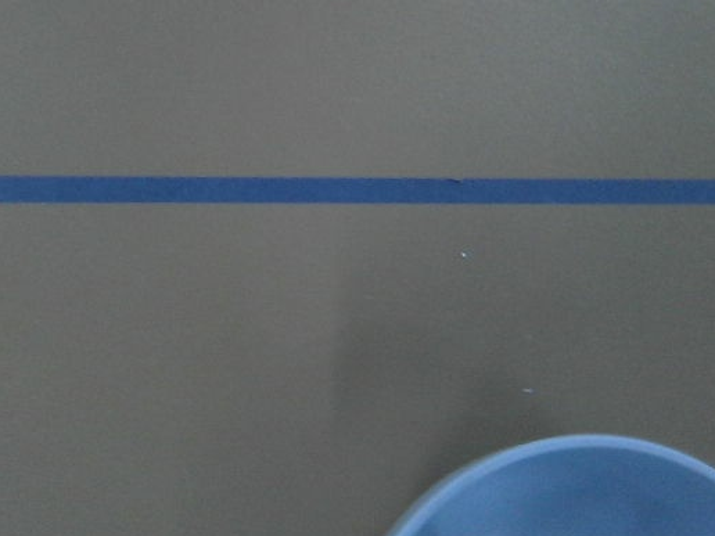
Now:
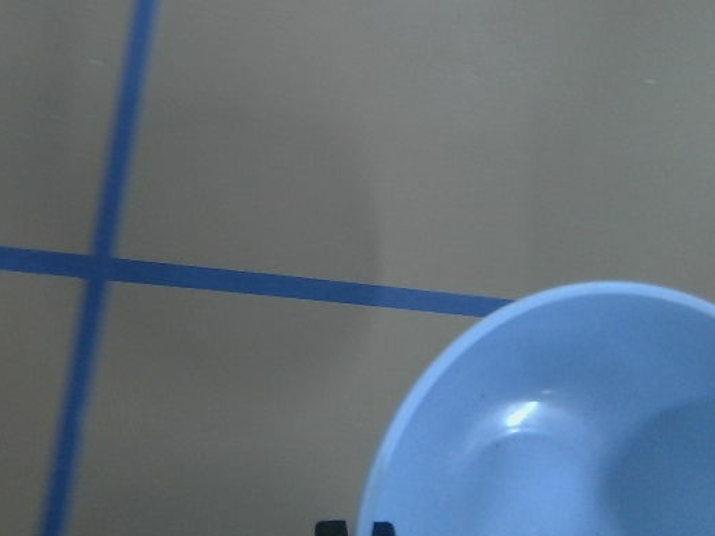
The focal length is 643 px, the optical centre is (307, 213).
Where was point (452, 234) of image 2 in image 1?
out of view
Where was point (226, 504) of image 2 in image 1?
out of view
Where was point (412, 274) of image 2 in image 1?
out of view
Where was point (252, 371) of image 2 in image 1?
out of view
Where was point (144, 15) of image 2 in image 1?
out of view
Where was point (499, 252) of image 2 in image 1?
out of view
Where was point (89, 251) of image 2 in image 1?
out of view
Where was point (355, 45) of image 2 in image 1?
out of view
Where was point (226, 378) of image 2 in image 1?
out of view
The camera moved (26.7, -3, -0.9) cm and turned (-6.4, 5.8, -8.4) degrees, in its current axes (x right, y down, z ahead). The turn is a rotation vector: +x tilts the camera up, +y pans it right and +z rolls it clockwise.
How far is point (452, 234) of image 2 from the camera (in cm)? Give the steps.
Same point in image 1: out of view, so can't triangulate
Estimated depth ≈ 31.1 cm
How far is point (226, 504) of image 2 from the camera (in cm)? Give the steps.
Same point in image 1: out of view, so can't triangulate
Estimated depth ≈ 27.9 cm
